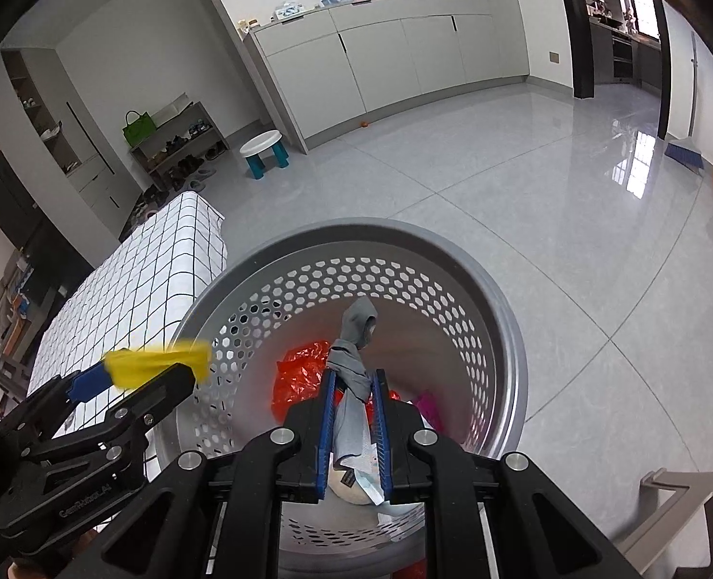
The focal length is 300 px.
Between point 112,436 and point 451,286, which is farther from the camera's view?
point 451,286

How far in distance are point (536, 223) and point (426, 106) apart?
4.418 ft

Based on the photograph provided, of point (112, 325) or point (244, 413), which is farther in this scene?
point (112, 325)

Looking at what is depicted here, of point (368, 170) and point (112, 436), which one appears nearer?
point (112, 436)

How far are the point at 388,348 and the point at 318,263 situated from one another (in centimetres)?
12.5

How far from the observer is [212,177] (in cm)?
198.2

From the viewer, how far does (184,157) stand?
234.6 centimetres

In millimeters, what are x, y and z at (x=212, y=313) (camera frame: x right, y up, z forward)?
(-130, -20, 244)

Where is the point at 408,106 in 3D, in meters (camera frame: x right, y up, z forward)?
(0.337, 1.189, 1.629)

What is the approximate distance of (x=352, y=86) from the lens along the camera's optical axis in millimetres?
1412

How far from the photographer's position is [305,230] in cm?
25.4

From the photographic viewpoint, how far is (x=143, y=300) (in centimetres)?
33.1

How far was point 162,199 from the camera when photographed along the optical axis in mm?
2122

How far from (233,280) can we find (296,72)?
1.520 metres

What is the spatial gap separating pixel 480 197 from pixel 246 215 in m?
1.044

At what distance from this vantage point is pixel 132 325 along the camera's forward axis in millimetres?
304

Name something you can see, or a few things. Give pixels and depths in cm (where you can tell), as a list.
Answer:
- lid (158, 364)
- grey sock (358, 331): 13.4 cm
- orange bag (301, 369)

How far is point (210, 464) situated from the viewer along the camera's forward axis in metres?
0.063
